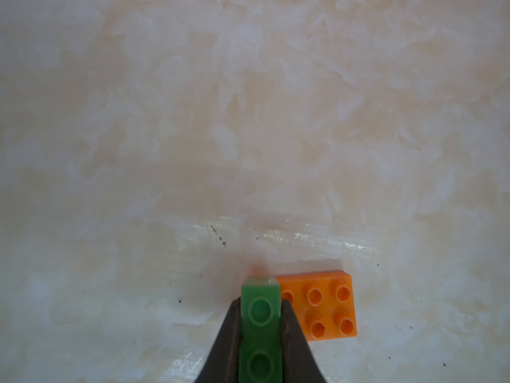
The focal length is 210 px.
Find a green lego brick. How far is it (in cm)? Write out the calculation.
Position in the image: (261, 290)
Edges: (240, 307), (280, 307)
Size in pixels = 280 - 240 = 40 px
Actual size: about 1.4 cm
Distance from the camera = focal length * actual size / size in pixels = 210 * 1.4 / 40 = 7.3 cm
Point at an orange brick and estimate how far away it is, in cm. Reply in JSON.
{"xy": [318, 294], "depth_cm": 11.9}
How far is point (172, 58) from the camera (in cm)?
14.4
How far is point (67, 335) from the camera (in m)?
0.122
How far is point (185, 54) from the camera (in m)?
0.145
